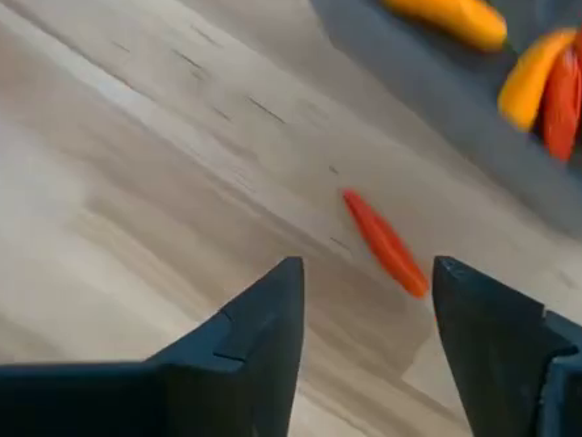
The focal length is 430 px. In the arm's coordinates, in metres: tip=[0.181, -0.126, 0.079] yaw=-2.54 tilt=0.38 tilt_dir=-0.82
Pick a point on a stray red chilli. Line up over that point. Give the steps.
Stray red chilli: pixel (384, 243)
Where the gripper would land: (373, 248)
Gap right in the picture ≈ 0.005 m
Gap up in the picture ≈ 0.002 m
Picture right, in the arm's axes = (cos(yaw), sin(yaw)) = (cos(-2.54), sin(-2.54)) = (-0.824, -0.566)
Picture up, in the arm's axes = (-sin(yaw), cos(yaw)) = (0.566, -0.824)
Move = gap right · picture right + gap up · picture up = 0.005 · (-0.824, -0.566) + 0.002 · (0.566, -0.824) = (-0.003, -0.004) m
Target = tip + move = (0.181, -0.126) + (-0.003, -0.004) = (0.178, -0.130) m
Length of the move = √((-0.003)² + (-0.004)²) = 0.005 m
Already lined up (within 0.02 m)? 0.005 < 0.02, so yes
